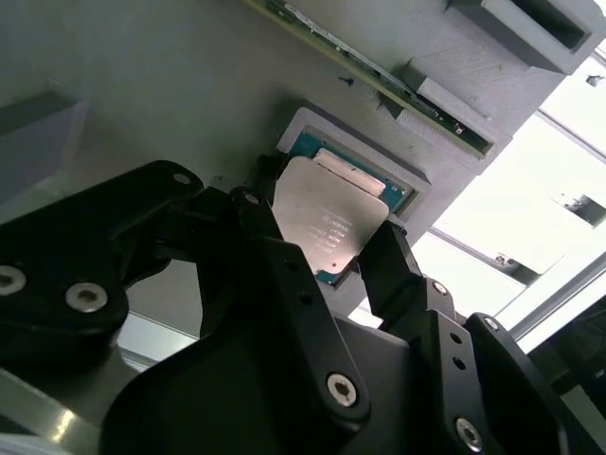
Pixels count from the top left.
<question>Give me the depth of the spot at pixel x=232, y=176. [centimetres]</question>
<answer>15 cm.</answer>
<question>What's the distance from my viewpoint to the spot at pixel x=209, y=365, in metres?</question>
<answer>0.07 m.</answer>
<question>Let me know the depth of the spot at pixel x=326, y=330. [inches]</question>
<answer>3 in.</answer>
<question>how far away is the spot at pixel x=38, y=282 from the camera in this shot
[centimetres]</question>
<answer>6 cm.</answer>
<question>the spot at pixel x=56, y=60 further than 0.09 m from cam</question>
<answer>Yes.</answer>
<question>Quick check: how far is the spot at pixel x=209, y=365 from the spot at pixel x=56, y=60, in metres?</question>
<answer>0.13 m.</answer>
